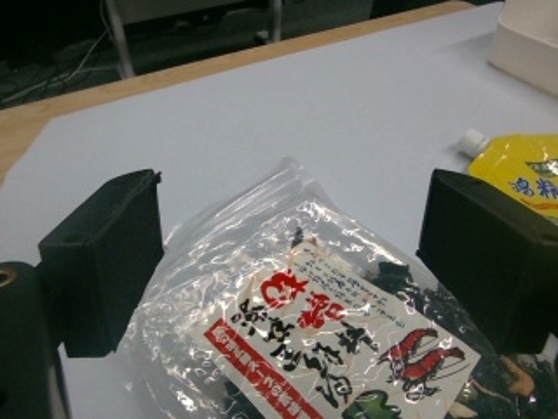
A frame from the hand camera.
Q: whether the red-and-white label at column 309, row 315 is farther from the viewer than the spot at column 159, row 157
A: nope
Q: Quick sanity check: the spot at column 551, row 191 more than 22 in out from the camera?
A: nope
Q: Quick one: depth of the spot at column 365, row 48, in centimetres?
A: around 50.3 cm
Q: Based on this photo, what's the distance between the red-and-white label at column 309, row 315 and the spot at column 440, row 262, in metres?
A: around 0.119 m
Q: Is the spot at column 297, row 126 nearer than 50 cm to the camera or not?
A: yep
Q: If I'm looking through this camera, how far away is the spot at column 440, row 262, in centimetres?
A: around 10.4 cm
